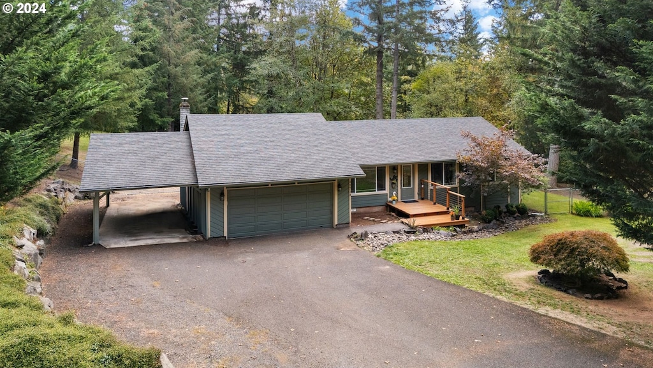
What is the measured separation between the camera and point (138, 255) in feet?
41.4

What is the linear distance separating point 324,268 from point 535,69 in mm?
19708

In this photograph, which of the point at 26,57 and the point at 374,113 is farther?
the point at 374,113

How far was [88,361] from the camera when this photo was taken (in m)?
5.00

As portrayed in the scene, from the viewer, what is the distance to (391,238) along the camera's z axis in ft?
49.5

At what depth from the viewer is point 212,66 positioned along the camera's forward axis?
113ft

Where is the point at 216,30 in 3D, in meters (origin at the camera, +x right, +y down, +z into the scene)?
(-8.89, -12.34, 35.38)

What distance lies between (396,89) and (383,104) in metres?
5.63

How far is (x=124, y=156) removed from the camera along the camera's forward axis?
49.5ft

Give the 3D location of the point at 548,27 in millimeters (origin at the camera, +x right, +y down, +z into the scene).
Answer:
(4517, -3169, 8898)

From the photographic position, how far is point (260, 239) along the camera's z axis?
14.8 metres

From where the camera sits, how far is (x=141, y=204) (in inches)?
825

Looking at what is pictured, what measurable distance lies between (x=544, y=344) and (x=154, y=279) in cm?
846

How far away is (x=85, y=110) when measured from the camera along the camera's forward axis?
30.6 ft

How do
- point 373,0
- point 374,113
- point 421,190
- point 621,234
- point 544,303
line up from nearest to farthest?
point 621,234, point 544,303, point 421,190, point 373,0, point 374,113

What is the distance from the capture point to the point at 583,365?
6.80 meters

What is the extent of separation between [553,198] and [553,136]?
16.2 metres

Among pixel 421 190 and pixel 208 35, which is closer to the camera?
pixel 421 190

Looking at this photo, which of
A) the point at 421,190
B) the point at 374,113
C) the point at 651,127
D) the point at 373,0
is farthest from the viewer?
the point at 374,113

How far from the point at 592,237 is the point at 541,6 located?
20.4 meters

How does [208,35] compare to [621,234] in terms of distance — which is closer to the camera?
[621,234]

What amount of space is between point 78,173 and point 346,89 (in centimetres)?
1884

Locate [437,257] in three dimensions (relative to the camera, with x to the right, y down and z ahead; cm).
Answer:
(332, 220, 1305)
